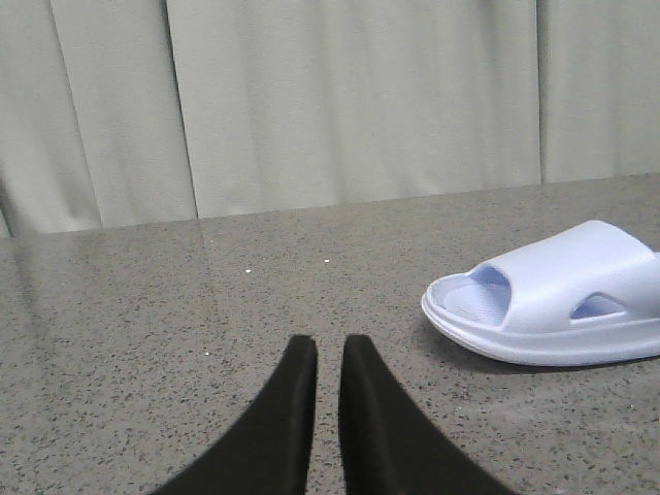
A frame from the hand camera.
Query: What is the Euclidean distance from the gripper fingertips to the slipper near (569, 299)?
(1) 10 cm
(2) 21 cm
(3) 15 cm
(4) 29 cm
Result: (2) 21 cm
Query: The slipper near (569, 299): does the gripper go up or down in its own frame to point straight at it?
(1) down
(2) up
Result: (1) down
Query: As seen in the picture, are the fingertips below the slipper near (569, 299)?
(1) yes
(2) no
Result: (1) yes
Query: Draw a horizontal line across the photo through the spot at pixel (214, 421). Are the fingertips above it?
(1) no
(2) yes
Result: (2) yes
